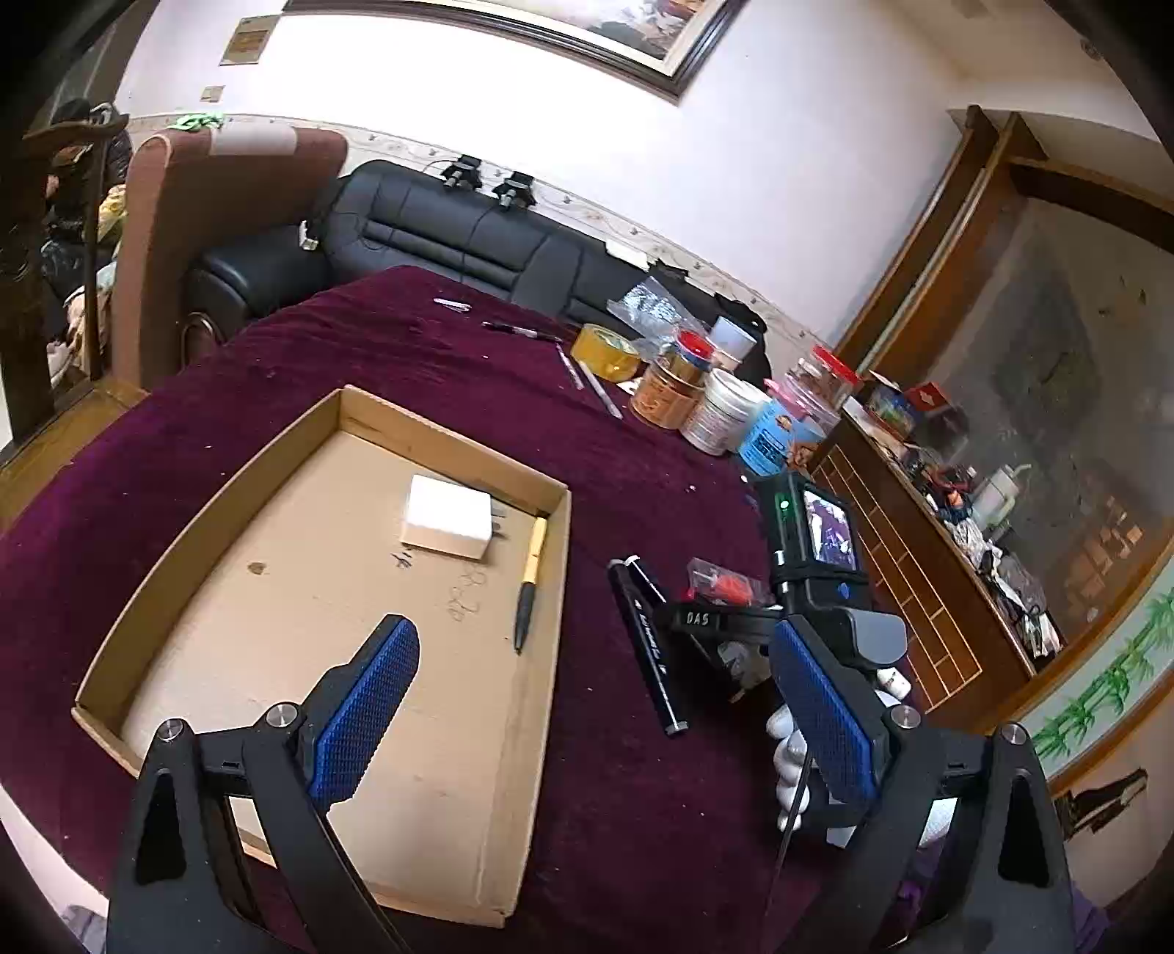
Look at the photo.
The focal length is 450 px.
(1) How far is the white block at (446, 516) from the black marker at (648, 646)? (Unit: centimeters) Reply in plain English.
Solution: The real-world distance between the white block at (446, 516) and the black marker at (648, 646) is approximately 16.1 centimetres.
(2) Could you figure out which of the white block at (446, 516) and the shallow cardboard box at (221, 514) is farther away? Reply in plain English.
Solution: Between the shallow cardboard box at (221, 514) and the white block at (446, 516), the one that lies farther from the camera is the white block.
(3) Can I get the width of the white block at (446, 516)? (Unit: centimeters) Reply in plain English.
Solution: The white block at (446, 516) measures 5.9 centimetres across.
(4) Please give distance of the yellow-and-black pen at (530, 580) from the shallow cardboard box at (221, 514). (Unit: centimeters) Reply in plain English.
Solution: distance from the yellow-and-black pen at (530, 580) to the shallow cardboard box at (221, 514) is roughly 20.1 centimetres
